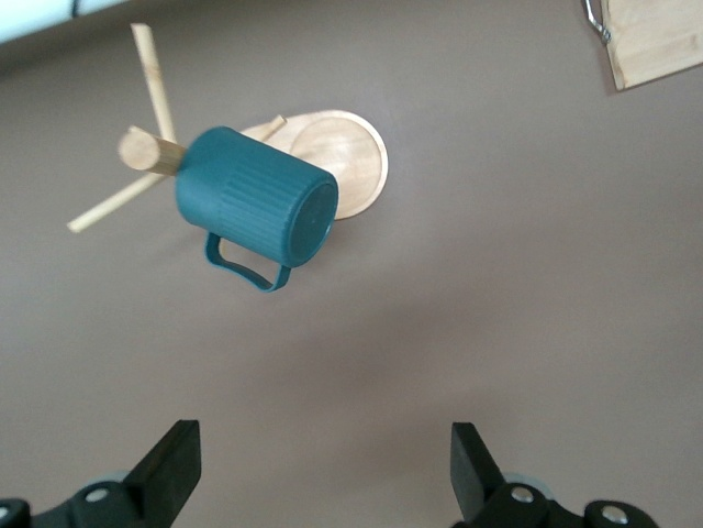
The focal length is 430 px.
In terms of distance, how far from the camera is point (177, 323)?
571mm

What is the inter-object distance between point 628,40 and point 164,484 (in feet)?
2.162

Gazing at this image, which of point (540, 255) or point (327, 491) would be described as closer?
point (540, 255)

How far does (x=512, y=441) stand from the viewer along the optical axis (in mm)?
609

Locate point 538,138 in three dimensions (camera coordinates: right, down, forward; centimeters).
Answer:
(23.8, -16.9, 54.8)

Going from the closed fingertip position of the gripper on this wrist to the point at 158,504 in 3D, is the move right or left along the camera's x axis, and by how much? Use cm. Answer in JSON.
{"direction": "left", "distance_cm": 4.5}

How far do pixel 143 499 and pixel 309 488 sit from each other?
0.561 metres

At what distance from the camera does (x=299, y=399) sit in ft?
1.939

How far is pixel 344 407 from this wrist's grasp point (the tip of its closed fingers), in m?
0.450

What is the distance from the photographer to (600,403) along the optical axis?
0.603 metres

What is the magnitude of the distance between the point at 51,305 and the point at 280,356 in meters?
0.312

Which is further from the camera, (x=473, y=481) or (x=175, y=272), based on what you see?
(x=175, y=272)

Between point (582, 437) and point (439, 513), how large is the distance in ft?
0.772

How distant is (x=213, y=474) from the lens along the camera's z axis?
60.4 cm

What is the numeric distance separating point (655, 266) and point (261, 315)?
21.23 inches

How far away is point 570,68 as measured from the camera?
0.537 meters

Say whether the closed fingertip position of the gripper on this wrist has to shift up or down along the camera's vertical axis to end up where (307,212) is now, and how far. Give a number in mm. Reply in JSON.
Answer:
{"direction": "up", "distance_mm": 103}

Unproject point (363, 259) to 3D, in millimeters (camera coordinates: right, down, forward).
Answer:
(11, -13, 565)

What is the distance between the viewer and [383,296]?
0.573 metres

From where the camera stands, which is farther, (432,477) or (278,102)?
(432,477)

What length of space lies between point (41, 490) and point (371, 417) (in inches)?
18.87

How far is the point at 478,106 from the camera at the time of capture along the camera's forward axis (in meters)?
0.541

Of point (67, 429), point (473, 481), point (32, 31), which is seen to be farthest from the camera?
point (67, 429)

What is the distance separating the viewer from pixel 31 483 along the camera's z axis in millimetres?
597

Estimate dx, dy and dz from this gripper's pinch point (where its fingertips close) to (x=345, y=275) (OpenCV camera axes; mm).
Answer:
(-2, -53, 404)

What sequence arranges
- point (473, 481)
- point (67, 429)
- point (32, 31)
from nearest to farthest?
point (473, 481) < point (32, 31) < point (67, 429)

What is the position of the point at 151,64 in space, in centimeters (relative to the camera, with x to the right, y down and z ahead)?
(-15.5, -15.5, 32.0)
